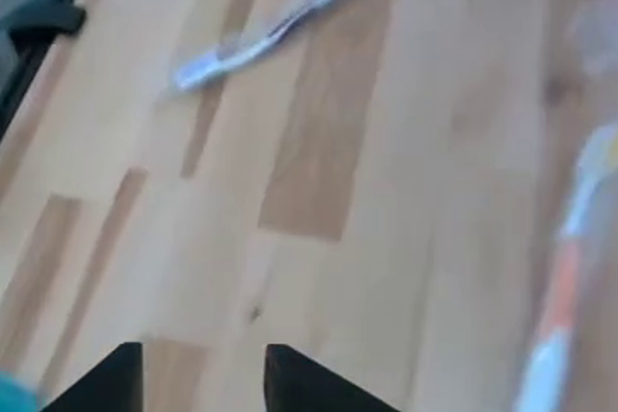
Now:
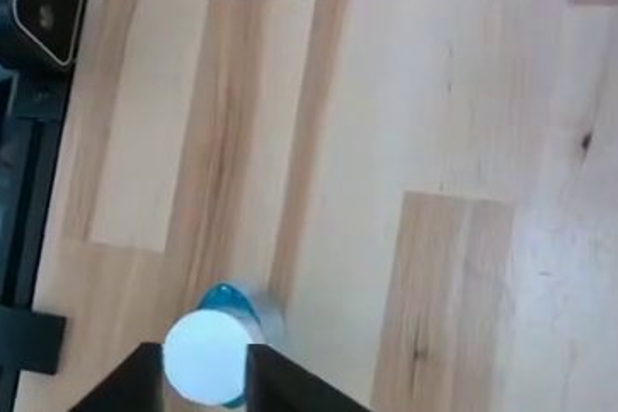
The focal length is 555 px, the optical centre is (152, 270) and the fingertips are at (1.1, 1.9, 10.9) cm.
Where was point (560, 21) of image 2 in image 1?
[250, 237]
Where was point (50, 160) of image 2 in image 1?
out of view
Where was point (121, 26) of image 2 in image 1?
out of view
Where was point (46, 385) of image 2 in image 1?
out of view
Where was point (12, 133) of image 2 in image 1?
out of view
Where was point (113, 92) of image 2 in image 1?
out of view
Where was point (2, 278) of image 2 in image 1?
out of view
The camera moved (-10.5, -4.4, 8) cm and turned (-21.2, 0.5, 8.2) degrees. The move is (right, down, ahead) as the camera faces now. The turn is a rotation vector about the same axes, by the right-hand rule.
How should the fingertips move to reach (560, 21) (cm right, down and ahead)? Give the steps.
Same point in image 1: (250, 237)
Lens distortion: small
With the camera's turn undone = (250, 237) rotated by (21.2, -0.5, -8.2) degrees = (233, 1)
Shift in x = 233 − 560 = -327 px
Pixels from centre = 233 − 152 = 81 px
Depth = (focal length × move right − pixels from centre × move ahead) ÷ shift = (555 × (-10.5) − 81 × 8) ÷ (-327) = (-5827.5 − 648) ÷ (-327) = -6475.5 ÷ (-327) = 19.8 cm
Right of the camera ≈ 14.8 cm
Down from the camera ≈ -9.0 cm
Offset = (right, down, depth) − fingertips = (14.8, -9.0, 19.8) − (1.1, 1.9, 10.9) = (13.7, -10.9, 8.9) cm
If I closed now, would that point be between the fingertips? no
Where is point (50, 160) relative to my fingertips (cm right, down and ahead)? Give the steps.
Same point in image 1: out of view, so can't triangulate
Depth by eye ≈ 24.0 cm
Right of the camera = (x − centre x) × depth ÷ focal length = (50 − 152) × 24.0 ÷ 555 = -4.4 cm
Down from the camera = (y − centre y) × depth ÷ focal length = (160 − 270) × 24.0 ÷ 555 = -4.8 cm
Offset = (right, down, depth) − fingertips = (-4.4, -4.8, 24.0) − (1.1, 1.9, 10.9) = (-5.5, -6.7, 13.1) cm
If I closed now, would that point be between the fingertips? no
